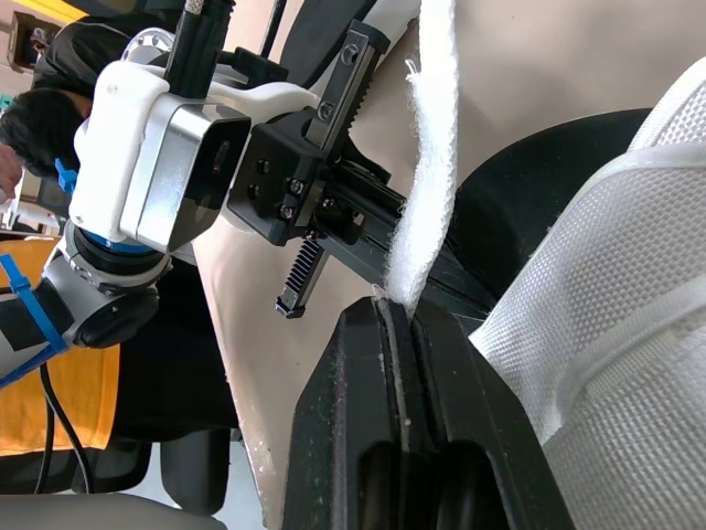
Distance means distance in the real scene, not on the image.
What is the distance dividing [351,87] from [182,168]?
0.219ft

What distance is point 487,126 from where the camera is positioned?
0.197 m

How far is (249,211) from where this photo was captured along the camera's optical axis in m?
0.157

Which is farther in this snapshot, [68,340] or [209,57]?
[68,340]

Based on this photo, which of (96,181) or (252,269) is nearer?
(96,181)

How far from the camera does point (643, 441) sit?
74 mm

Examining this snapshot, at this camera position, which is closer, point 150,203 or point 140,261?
point 150,203

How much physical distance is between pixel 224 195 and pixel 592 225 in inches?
4.33

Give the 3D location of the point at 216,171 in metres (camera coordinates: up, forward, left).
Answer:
(0.028, 0.127, 0.041)

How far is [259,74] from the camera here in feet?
0.601

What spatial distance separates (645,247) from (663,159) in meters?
0.023

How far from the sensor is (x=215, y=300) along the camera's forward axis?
0.374 m

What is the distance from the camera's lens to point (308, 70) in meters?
0.256

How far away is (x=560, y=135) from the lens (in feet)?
0.449

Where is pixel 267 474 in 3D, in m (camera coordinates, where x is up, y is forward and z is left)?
(-0.136, 0.278, 0.056)

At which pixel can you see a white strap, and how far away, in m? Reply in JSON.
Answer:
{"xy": [432, 165], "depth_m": 0.078}

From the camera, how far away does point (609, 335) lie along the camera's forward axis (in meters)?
0.089
